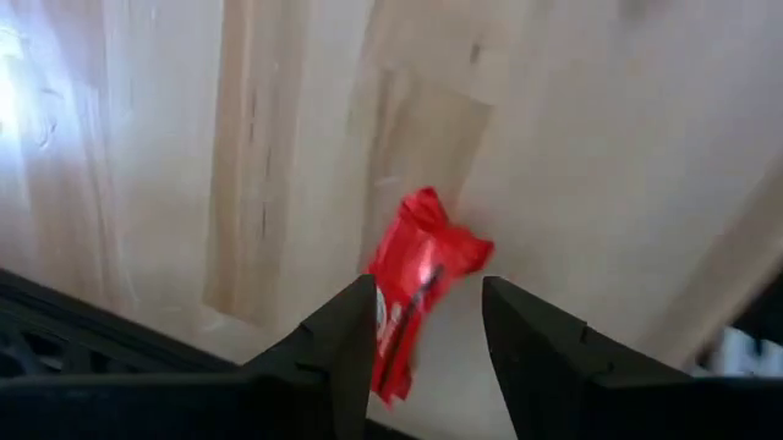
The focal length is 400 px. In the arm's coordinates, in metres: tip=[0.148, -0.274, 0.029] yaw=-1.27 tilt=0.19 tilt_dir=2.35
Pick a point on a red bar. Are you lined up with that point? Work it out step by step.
Red bar: at (416, 287)
Going straight down, the gripper lands at: (436, 260)
Offset right in the picture ≈ -0.006 m
Offset up in the picture ≈ -0.010 m
Picture right, in the arm's axes = (cos(yaw), sin(yaw)) = (cos(-1.27), sin(-1.27)) = (0.296, -0.955)
Picture up, in the arm's axes = (-sin(yaw), cos(yaw)) = (0.955, 0.296)
Move = offset right × picture right + offset up × picture up = -0.006 × (0.296, -0.955) + (-0.010) × (0.955, 0.296) = (-0.011, 0.003) m
Target = tip + move = (0.148, -0.274) + (-0.011, 0.003) = (0.137, -0.271) m
Distance to move = √((-0.011)² + 0.003²) = 0.011 m
Lined up (within 0.02 m)? 0.011 < 0.02, so yes
